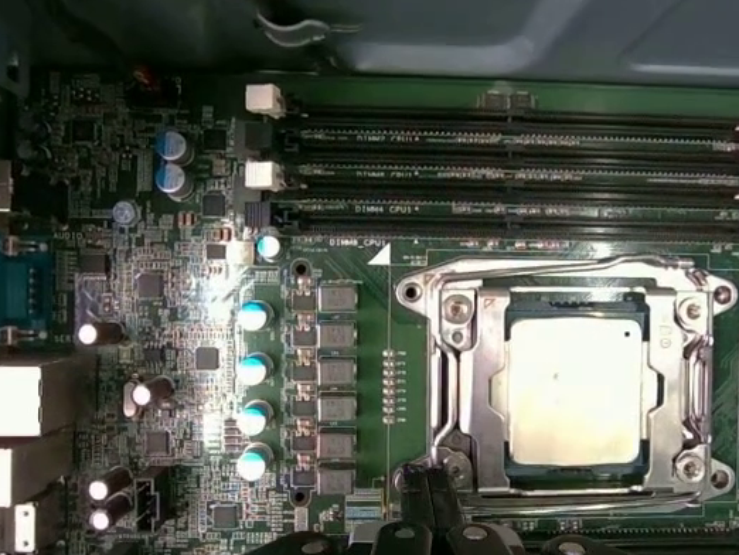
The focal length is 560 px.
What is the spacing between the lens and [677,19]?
0.134 m

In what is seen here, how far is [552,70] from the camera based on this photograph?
0.542 ft

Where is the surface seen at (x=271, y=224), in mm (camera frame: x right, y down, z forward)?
(-26, -14, 150)

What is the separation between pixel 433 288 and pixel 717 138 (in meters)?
0.098

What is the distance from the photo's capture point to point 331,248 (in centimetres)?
16.7

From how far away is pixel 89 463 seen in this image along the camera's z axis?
0.165 metres

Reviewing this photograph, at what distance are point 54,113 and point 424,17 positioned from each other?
0.110 m

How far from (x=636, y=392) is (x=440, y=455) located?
6.0cm

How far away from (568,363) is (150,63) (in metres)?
0.146

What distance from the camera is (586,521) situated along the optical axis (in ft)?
0.537

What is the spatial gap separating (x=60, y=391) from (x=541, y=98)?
157 mm

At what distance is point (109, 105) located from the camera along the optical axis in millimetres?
169

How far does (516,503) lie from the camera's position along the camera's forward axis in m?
0.162

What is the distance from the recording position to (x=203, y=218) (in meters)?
0.168

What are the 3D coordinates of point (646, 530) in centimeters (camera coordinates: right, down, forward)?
(8.5, 7.7, 16.3)

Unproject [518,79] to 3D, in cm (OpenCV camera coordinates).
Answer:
(4.5, -6.0, 17.1)

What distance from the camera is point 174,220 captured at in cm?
16.8
